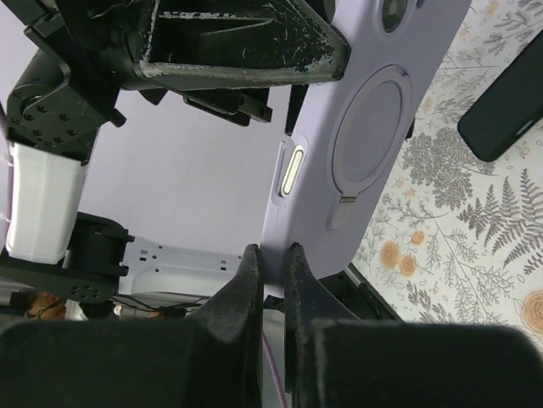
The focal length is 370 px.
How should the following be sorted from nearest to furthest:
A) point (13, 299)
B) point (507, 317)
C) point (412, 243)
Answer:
point (507, 317)
point (412, 243)
point (13, 299)

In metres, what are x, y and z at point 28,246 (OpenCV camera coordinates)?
(-0.249, 0.044, 0.377)

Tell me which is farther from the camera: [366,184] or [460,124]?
[460,124]

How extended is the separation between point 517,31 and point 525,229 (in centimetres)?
22.8

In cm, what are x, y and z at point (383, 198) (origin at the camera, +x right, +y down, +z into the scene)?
(17.1, -0.8, 55.5)

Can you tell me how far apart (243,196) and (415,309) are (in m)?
0.466

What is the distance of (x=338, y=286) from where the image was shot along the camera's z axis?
1.933 feet

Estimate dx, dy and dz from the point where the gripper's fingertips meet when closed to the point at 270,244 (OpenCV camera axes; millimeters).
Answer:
(-2, -5, -9)

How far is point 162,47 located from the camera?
5.87 inches

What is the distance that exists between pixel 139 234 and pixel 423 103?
0.603m

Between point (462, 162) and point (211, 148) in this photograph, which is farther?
point (211, 148)

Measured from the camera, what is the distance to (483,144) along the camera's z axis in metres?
0.400

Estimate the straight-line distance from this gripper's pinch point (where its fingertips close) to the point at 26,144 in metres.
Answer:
0.231

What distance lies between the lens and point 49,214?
1.131 ft

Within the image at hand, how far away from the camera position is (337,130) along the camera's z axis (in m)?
0.133

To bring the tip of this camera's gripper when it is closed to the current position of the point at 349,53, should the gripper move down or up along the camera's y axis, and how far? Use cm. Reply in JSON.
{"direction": "up", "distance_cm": 7.0}

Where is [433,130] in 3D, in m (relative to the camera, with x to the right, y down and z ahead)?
(0.219, -0.099, 0.492)

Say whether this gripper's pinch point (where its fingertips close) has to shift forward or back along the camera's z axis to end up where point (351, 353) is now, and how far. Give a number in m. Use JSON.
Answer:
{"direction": "back", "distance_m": 0.118}

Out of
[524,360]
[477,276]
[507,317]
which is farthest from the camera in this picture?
[477,276]

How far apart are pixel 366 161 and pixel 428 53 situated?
54 mm

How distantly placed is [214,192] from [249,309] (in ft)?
2.394

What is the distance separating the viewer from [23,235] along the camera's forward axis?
365 millimetres

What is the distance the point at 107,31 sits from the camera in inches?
8.96

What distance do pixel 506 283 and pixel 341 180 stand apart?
30.3cm

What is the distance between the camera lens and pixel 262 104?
8.67 inches

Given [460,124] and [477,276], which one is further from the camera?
[460,124]

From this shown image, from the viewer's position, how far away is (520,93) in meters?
0.373
